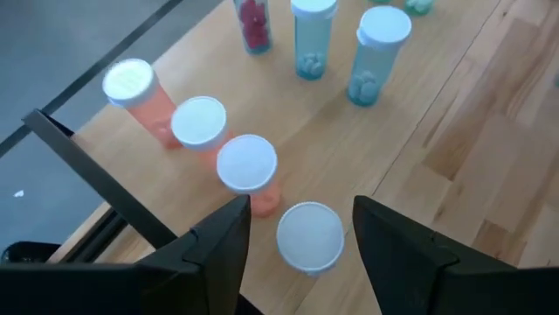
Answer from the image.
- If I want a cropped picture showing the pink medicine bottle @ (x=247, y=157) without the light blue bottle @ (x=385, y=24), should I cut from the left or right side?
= right
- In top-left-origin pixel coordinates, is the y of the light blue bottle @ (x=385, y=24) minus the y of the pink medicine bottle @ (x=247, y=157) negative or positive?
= negative
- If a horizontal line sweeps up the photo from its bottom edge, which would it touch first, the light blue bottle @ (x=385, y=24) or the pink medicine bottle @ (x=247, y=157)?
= the pink medicine bottle
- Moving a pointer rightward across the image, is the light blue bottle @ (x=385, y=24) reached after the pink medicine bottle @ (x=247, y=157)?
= yes
